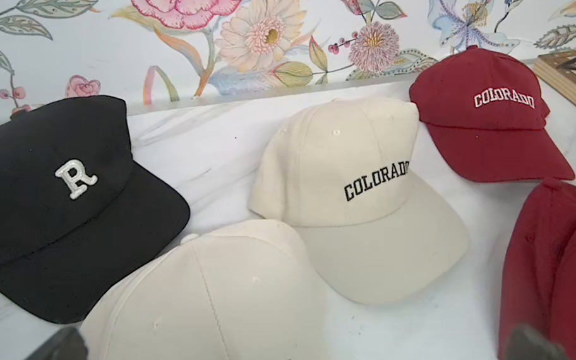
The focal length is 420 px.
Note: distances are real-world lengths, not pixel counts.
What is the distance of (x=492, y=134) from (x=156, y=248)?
1.357ft

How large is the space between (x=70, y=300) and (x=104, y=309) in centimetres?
11.2

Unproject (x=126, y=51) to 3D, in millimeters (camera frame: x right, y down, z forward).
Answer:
(-225, -170, 579)

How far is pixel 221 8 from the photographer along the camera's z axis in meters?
0.575

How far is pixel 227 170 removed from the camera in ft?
1.699

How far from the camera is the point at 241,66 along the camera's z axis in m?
0.638

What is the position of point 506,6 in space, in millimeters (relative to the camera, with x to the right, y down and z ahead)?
(380, -284, 696)

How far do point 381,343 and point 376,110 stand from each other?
20.6 cm

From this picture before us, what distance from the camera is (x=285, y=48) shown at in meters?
0.637

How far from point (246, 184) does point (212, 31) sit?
0.757ft

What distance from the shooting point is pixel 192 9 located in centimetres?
56.5

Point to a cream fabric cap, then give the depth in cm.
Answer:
(222, 318), 28.1 cm

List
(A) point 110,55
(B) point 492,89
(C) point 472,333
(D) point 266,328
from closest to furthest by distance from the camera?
(D) point 266,328 < (C) point 472,333 < (B) point 492,89 < (A) point 110,55

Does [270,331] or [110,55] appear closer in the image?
[270,331]

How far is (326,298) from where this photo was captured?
0.411 m

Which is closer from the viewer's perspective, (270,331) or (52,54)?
(270,331)

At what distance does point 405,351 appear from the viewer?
38.2 centimetres

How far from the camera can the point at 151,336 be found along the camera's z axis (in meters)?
0.278
